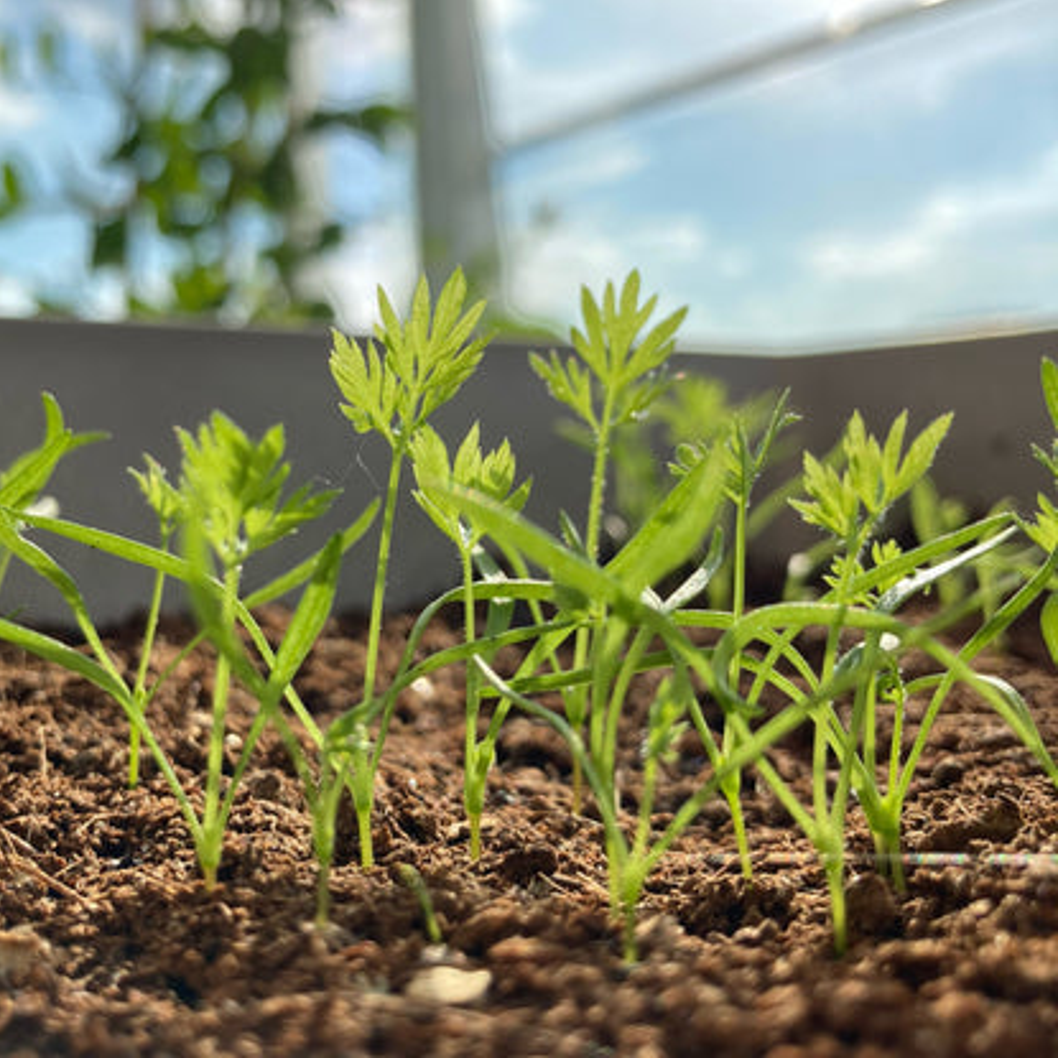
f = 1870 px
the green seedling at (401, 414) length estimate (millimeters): 57
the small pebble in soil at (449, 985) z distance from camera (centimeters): 15
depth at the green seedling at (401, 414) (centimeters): 18
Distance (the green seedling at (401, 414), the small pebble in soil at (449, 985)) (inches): 2
